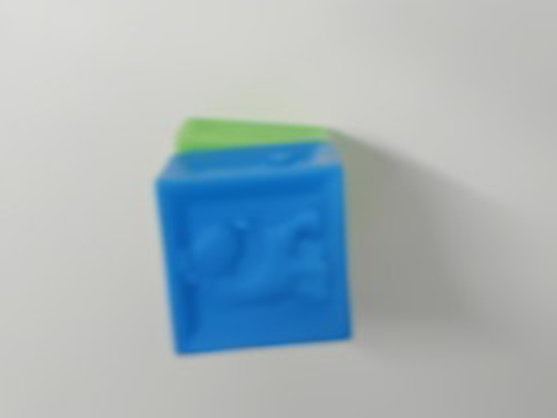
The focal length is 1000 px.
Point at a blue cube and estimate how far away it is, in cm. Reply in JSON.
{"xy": [249, 213], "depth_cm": 29.1}
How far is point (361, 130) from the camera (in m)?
0.382
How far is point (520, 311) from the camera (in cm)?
40.1
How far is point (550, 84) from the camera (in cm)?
37.8
